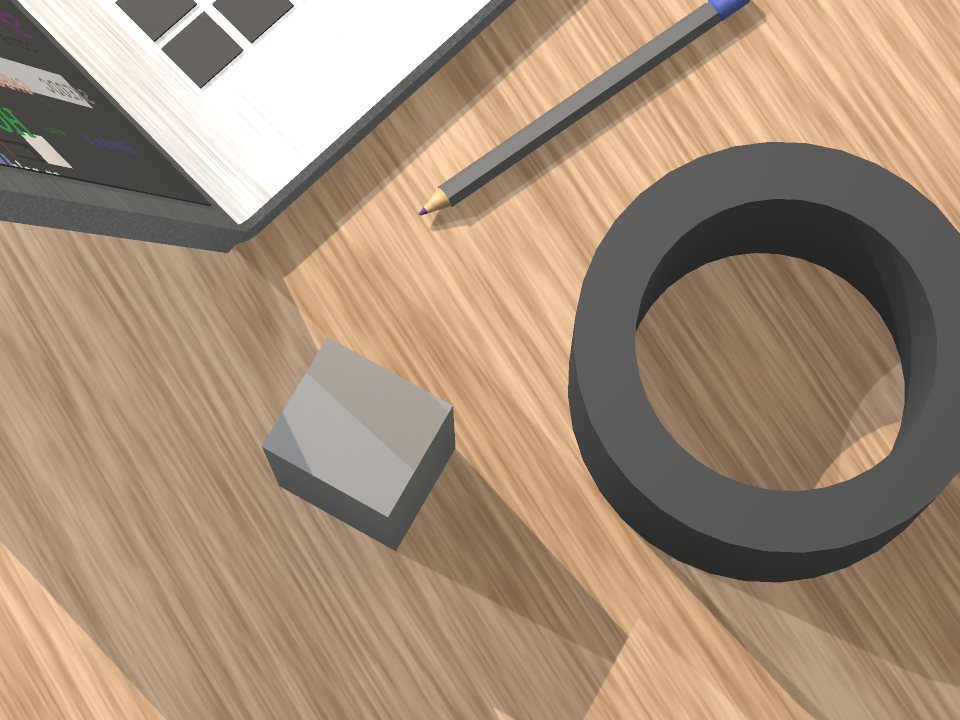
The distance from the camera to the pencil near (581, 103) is 65.2 centimeters.
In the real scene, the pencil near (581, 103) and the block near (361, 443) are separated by 12.8 centimeters, point to point.
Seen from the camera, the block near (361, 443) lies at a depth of 58.4 centimeters.
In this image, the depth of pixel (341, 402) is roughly 58.6 centimeters.
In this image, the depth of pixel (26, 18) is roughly 64.1 centimeters.
